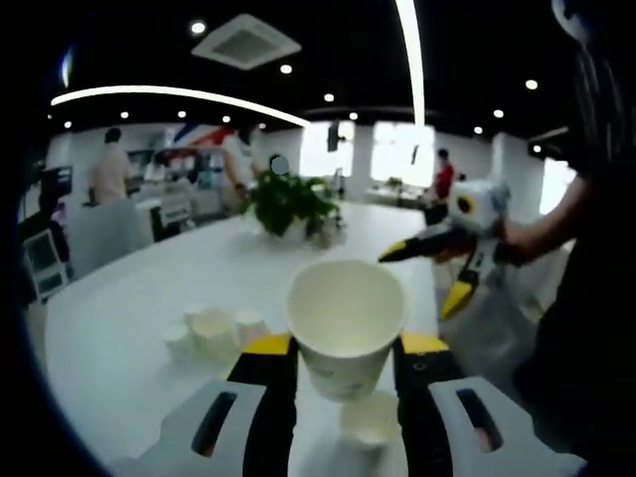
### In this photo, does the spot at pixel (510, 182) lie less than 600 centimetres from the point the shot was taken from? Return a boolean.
true

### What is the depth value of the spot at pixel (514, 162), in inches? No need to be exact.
~123 inches

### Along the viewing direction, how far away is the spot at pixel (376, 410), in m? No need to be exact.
~0.24 metres

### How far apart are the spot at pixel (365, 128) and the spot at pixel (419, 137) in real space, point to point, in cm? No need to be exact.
~142 centimetres

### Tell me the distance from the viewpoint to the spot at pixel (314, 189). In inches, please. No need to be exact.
~32 inches

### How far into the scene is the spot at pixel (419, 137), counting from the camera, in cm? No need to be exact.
~448 centimetres

